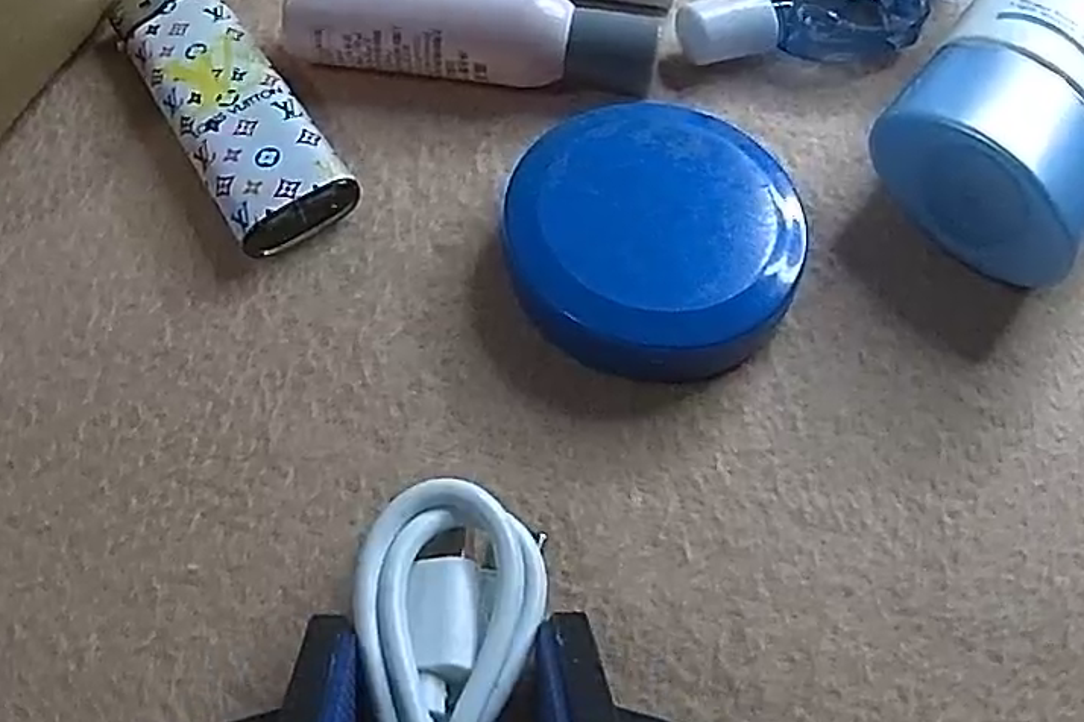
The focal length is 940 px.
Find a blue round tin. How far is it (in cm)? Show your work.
Pixel: (653, 244)
Endpoints: (499, 208), (802, 273)
Span in pixels = √((802 − 499)² + (273 − 208)²) = 310 px
Real span ≈ 4.9 cm
Depth = focal length × real span / span in pixels = 940 × 4.9 / 310 = 14.9 cm
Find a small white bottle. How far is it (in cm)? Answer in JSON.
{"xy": [727, 23], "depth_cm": 16.4}
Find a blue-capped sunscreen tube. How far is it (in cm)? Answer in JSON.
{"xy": [1031, 93], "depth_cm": 13.3}
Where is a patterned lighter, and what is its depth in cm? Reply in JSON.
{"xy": [234, 114], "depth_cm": 16.4}
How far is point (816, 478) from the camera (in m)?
0.137
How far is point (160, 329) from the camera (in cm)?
15.7
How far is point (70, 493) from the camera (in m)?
0.145
